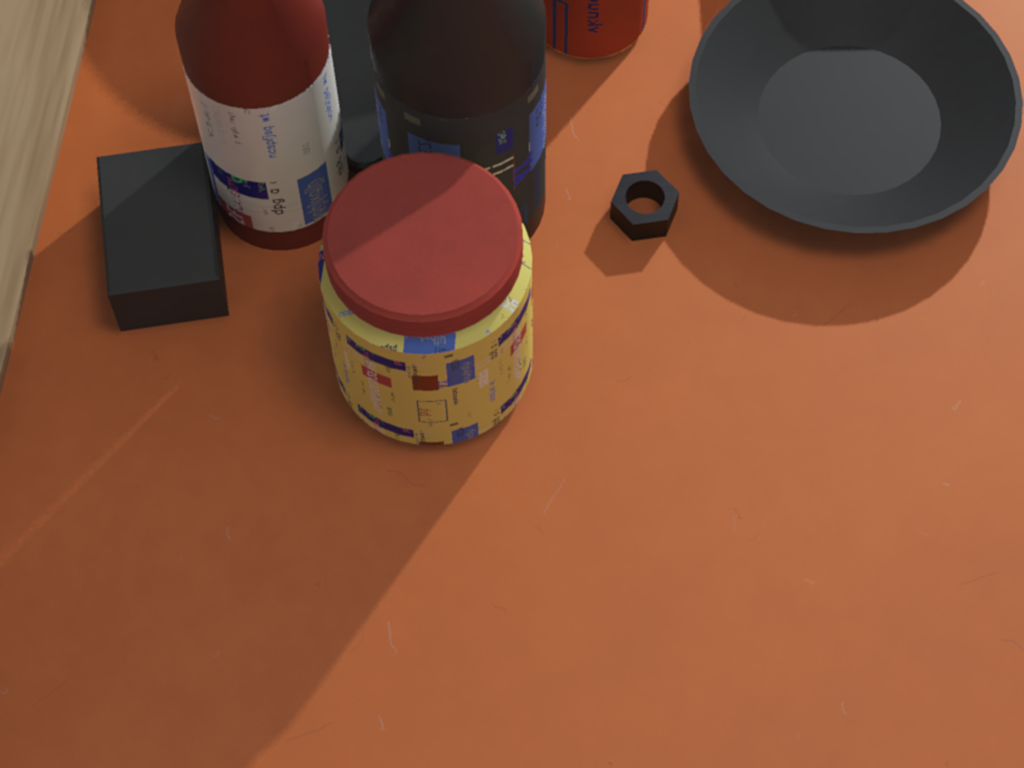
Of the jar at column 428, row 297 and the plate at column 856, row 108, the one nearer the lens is the jar.
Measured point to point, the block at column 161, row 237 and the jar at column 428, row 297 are fifteen centimetres apart.
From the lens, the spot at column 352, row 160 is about eighty-nine centimetres away.
